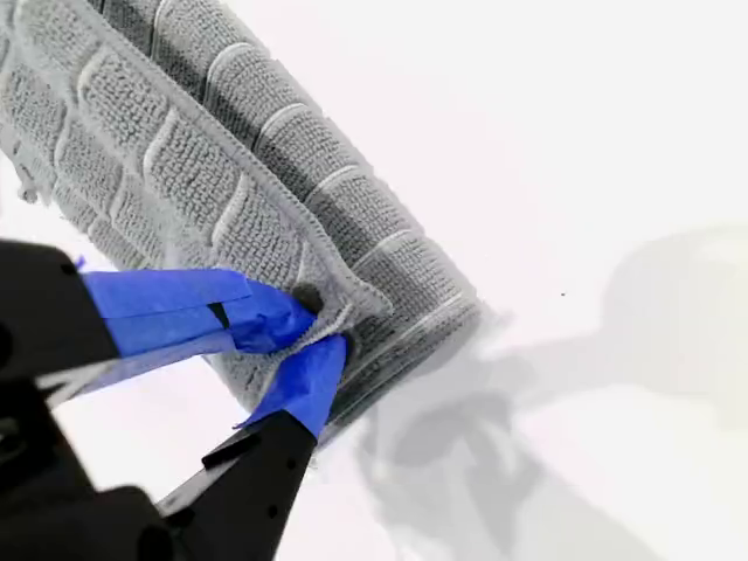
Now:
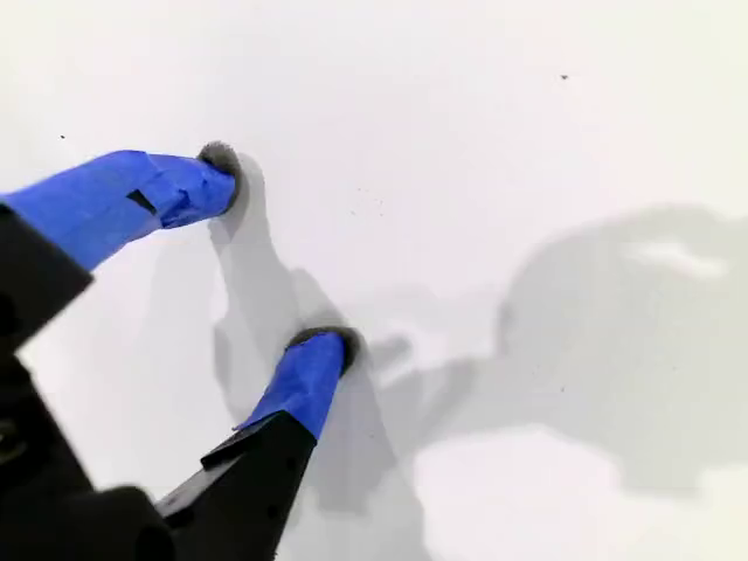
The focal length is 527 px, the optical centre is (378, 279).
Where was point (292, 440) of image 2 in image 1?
on the gripper
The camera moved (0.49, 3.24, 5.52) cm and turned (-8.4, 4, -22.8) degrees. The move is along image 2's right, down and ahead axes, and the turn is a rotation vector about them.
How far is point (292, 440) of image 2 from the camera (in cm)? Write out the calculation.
Match in image 1: it moves with the camera, so can't triangulate
Estimated depth ≈ 9.9 cm
